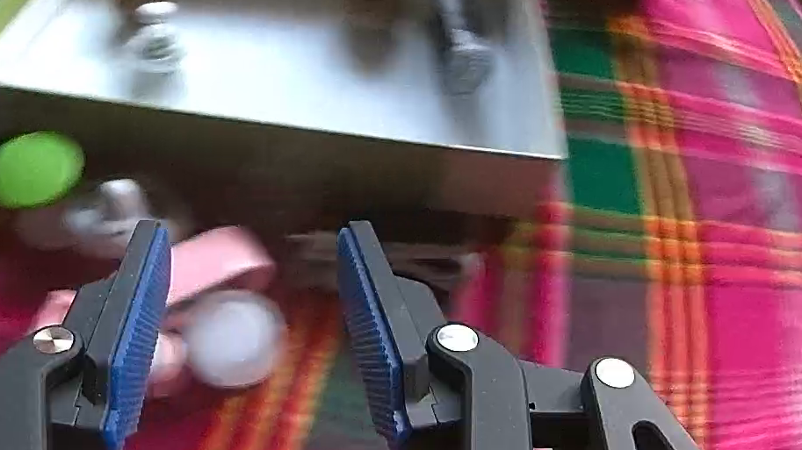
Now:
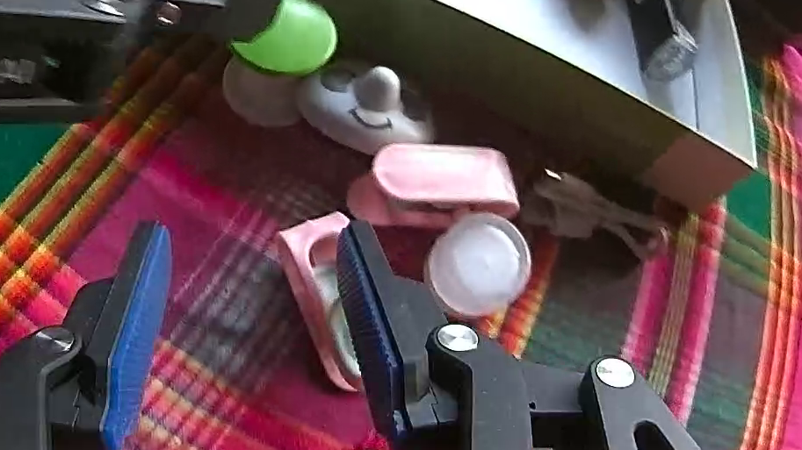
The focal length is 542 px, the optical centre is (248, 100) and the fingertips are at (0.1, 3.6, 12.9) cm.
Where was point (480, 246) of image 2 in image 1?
[220, 328]
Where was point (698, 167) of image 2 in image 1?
[495, 180]
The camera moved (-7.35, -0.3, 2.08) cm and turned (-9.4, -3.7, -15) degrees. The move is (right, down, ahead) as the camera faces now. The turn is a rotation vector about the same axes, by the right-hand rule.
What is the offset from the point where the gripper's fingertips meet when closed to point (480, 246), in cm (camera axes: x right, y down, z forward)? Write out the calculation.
Same point in image 1: (220, 328)
Lens distortion: too large to triangulate
Estimated depth ≈ 13.3 cm
Right of the camera ≈ 6.3 cm
Down from the camera ≈ 4.0 cm
Offset = (right, down, depth) − fingertips = (6.3, 4.0, 13.3) − (0.1, 3.6, 12.9) = (6.2, 0.4, 0.4) cm
Between the fingers? no
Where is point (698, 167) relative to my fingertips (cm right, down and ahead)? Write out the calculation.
Same point in image 1: (495, 180)
Lens distortion: too large to triangulate
Estimated depth ≈ 13.7 cm
Right of the camera ≈ 15.5 cm
Down from the camera ≈ 2.3 cm
Offset = (right, down, depth) − fingertips = (15.5, 2.3, 13.7) − (0.1, 3.6, 12.9) = (15.4, -1.3, 0.8) cm
Between the fingers? no
